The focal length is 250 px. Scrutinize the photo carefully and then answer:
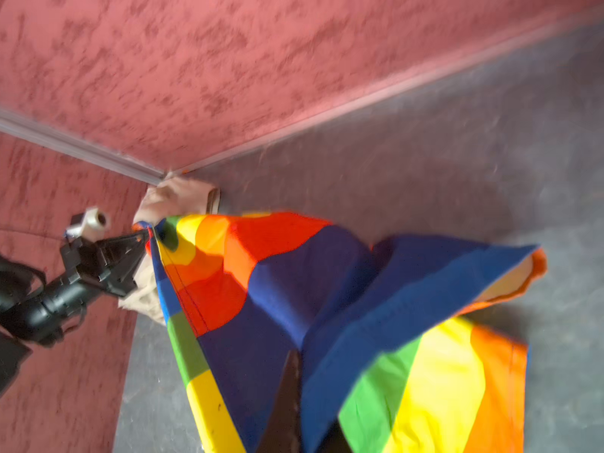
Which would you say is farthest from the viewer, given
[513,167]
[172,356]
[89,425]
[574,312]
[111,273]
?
[89,425]

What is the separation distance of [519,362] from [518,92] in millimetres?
281

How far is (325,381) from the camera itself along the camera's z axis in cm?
7.8

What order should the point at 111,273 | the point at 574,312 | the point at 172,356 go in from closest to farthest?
1. the point at 574,312
2. the point at 111,273
3. the point at 172,356

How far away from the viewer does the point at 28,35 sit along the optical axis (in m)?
0.36

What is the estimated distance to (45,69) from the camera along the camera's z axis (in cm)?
41.8

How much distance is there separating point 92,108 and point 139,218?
23.2 cm

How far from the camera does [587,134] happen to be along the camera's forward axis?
0.865 feet

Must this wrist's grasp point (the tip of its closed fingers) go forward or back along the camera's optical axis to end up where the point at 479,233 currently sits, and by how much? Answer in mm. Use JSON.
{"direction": "forward", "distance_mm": 204}

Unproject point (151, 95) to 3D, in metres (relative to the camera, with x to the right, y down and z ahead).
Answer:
(-0.285, -0.231, 0.470)

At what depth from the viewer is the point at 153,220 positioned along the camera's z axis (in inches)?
21.88

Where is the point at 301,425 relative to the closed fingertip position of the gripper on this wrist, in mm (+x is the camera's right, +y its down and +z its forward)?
(2, -2, -32)

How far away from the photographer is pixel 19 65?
41.3 cm

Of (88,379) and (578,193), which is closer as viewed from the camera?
(578,193)

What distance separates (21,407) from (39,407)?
33mm

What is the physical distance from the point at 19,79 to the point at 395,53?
0.65 m

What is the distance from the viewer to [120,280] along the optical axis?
0.38m

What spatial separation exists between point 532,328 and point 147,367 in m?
0.73

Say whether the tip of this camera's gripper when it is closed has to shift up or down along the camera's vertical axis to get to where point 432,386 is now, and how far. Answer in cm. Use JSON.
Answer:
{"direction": "down", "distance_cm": 11.1}

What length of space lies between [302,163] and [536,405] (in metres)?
0.41

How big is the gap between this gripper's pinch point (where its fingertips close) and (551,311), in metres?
0.30

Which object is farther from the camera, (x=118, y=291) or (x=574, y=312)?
(x=118, y=291)

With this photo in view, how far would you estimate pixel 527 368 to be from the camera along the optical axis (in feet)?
0.85

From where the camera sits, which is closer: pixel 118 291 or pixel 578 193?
pixel 578 193

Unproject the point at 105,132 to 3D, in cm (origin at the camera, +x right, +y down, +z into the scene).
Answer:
(-47.6, -21.4, 60.3)

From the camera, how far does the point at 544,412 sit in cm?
24.6

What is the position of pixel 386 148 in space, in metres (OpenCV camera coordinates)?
(0.127, -0.111, 0.383)
